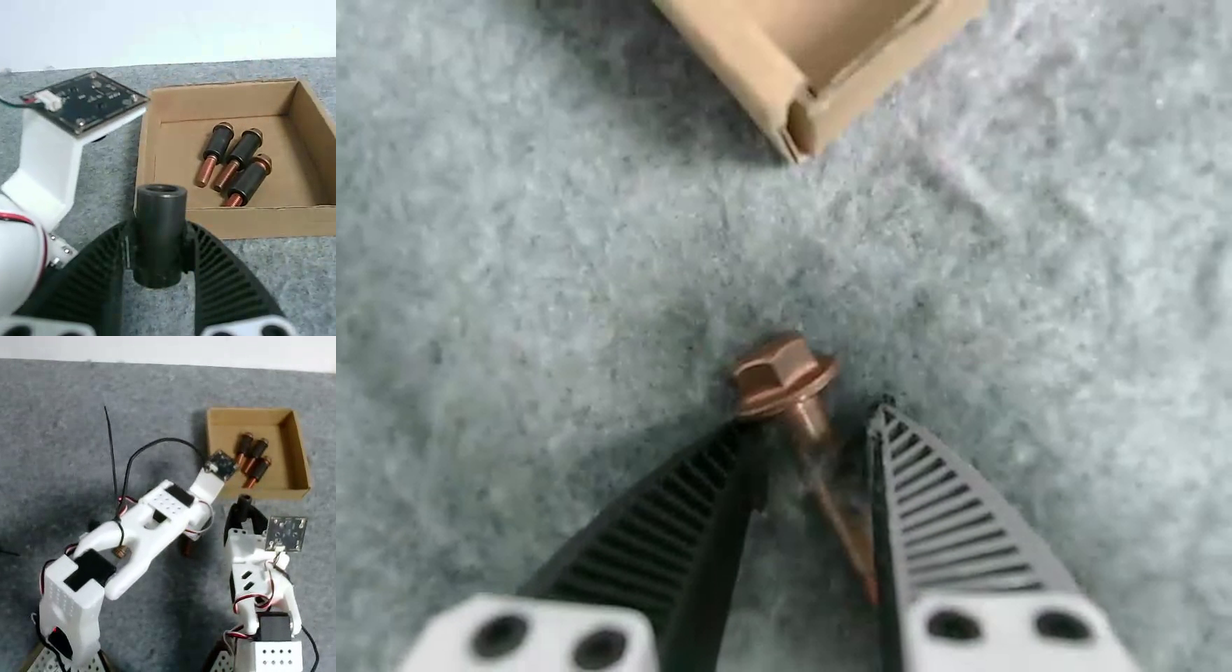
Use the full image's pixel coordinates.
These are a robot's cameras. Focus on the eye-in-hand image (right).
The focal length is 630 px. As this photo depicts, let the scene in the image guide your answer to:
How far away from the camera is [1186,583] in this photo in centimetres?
11.7

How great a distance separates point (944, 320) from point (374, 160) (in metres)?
0.111

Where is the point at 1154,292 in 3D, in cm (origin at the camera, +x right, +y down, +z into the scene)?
(6.5, -0.8, 11.1)

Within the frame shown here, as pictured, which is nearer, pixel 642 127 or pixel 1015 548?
pixel 1015 548

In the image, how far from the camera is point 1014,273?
11.3 centimetres

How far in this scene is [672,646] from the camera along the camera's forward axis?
0.078 meters

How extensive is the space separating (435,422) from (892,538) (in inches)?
3.64

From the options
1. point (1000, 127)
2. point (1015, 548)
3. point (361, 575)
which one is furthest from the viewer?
point (361, 575)

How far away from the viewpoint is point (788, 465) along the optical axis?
0.120m

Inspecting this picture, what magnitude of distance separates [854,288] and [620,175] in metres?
0.048

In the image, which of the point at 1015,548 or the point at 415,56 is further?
the point at 415,56

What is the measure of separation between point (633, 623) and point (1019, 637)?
0.143 ft

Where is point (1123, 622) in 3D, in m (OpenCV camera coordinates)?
(0.064, 0.054, 0.119)

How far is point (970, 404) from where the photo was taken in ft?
0.381

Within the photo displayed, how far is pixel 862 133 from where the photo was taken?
0.368ft

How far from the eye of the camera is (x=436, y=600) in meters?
0.131

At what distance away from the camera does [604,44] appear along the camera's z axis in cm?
11.3
